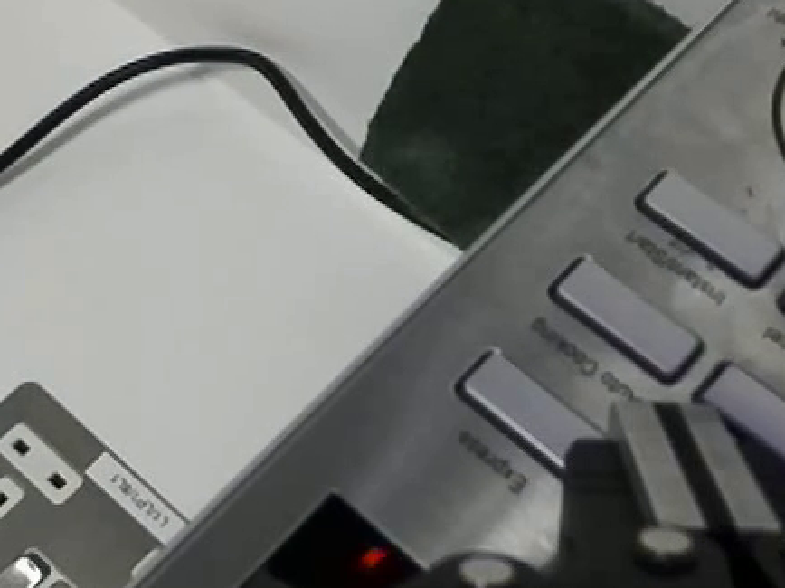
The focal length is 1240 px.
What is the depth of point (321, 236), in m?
0.544
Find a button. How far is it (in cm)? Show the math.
Location: (702, 221)
Endpoints: (650, 186), (771, 269)
Size in pixels = sqrt((771 - 650)**2 + (269 - 186)**2) = 147 px
True size ~ 2.3 cm
Depth = focal length * true size / size in pixels = 1240 * 2.3 / 147 = 19.4 cm
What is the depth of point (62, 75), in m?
0.590
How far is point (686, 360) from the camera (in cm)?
18.2
